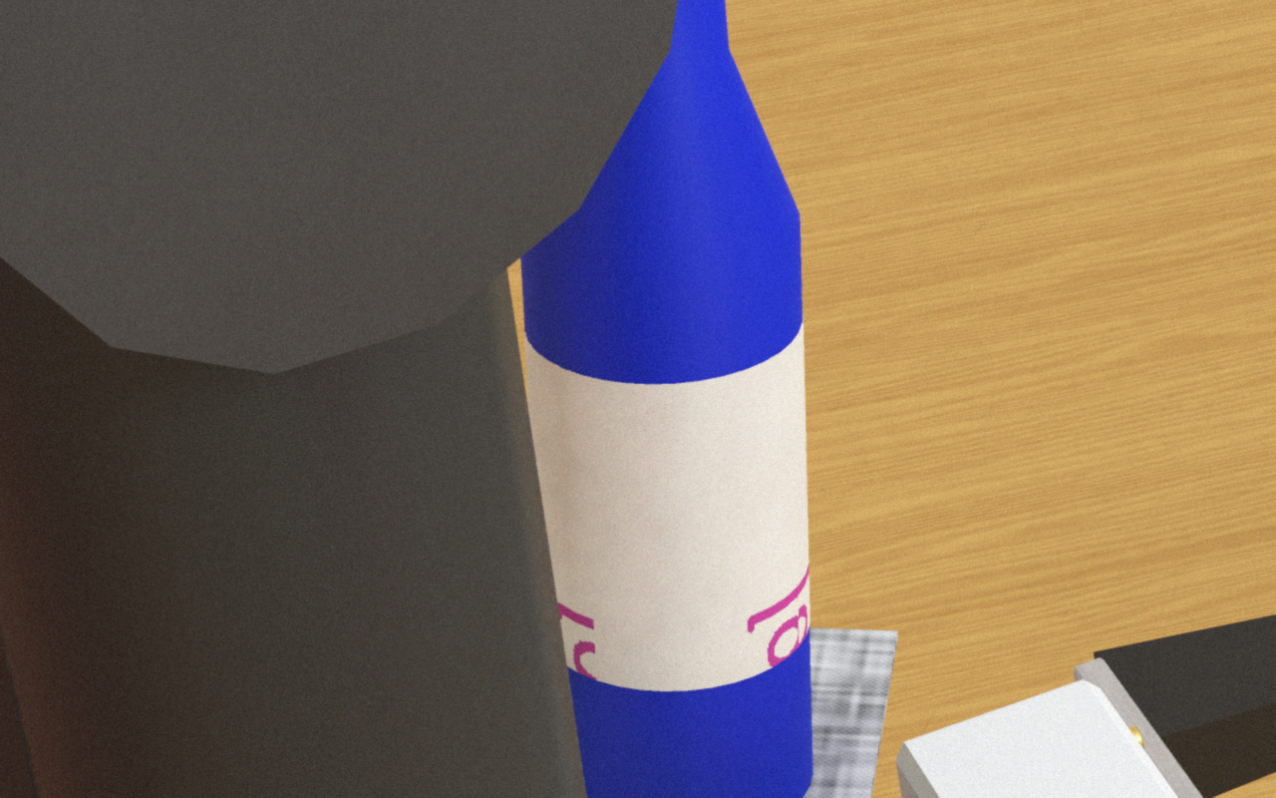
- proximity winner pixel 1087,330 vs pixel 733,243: Pixel 733,243
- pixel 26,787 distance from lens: 58.6 centimetres
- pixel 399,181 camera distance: 49.6 centimetres
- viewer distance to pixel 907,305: 296.2 centimetres
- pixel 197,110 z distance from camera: 47.9 centimetres
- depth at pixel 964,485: 272.9 centimetres
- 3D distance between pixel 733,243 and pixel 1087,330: 206.3 centimetres
